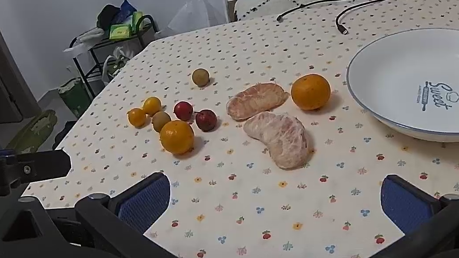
how wide would u say the big orange at column 309, row 89 is
Round it.

4cm

Give the depth of the white bowl relative to the camera. Round it.

35cm

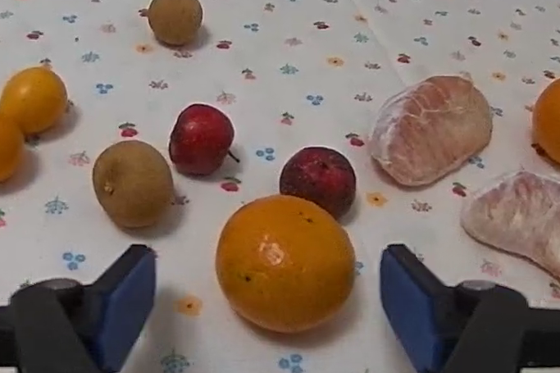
how wide would u say the large orange at column 284, row 261 is
Round it.

4cm

Give the depth of the large orange at column 284, row 261 relative to the camera. Round it.

15cm

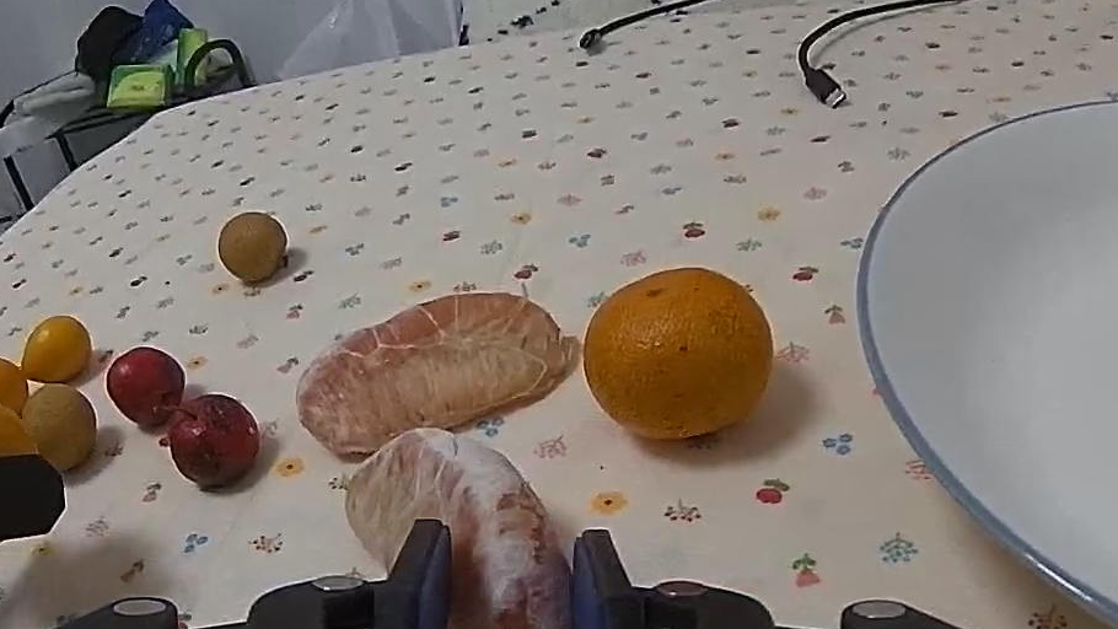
Give the depth of the big orange at column 680, row 349 relative to the camera. Round it.

20cm

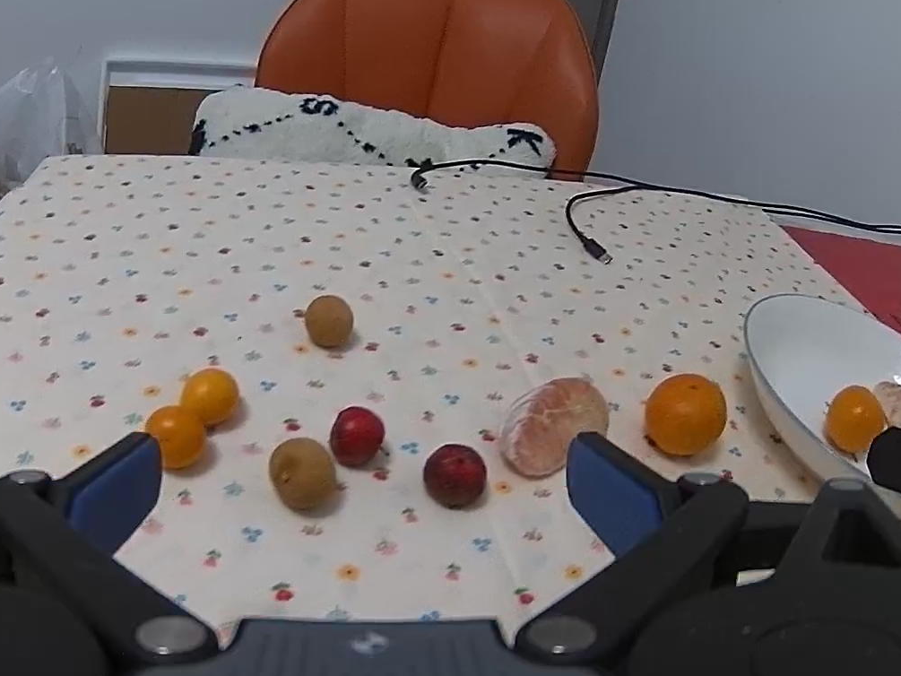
Give the depth of the large orange at column 686, row 412 relative to the camera. Round it.

29cm

